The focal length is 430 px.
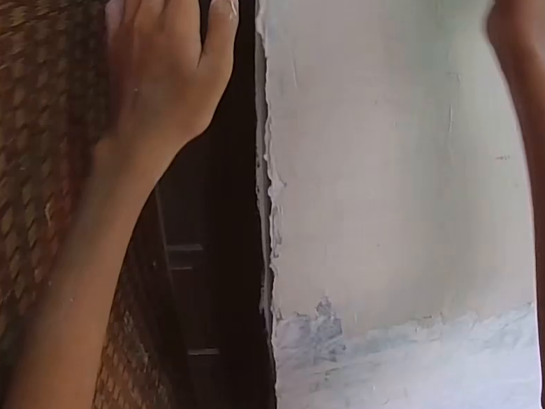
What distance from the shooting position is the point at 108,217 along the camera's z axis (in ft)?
0.782

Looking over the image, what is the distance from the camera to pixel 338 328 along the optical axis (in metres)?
0.447

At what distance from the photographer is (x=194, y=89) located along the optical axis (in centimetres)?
25.0

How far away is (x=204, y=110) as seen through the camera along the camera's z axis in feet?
0.857

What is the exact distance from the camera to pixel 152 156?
0.821ft

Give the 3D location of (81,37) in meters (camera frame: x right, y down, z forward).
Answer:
(-0.159, -0.139, 0.312)

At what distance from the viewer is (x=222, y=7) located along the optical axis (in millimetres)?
245

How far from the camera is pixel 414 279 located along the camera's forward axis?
412 mm

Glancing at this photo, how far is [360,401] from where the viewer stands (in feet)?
1.717

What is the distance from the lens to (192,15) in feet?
0.780
